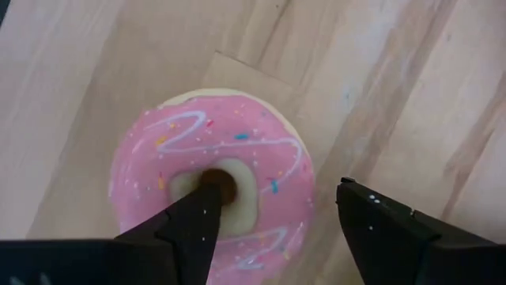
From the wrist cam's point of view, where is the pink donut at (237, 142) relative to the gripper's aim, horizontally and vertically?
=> It needs 1.6 cm left and 2.4 cm up.
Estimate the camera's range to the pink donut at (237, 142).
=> Roughly 9.1 cm.
